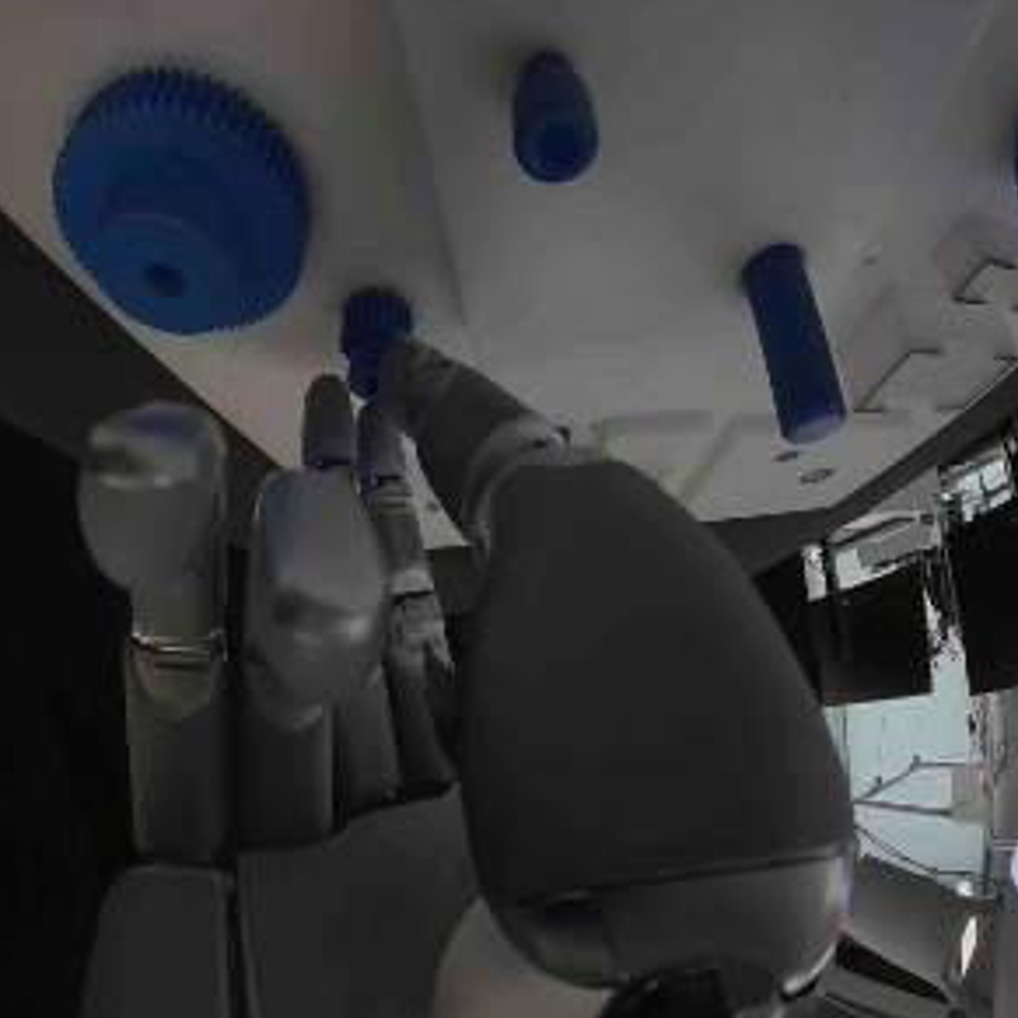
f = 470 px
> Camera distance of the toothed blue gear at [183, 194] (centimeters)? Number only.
7.1
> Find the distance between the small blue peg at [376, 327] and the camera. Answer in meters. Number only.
0.125
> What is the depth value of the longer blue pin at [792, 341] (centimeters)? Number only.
8.9
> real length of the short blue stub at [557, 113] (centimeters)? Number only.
1.9
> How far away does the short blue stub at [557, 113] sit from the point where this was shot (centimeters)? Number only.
5.7
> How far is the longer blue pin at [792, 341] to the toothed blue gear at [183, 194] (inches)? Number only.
5.1
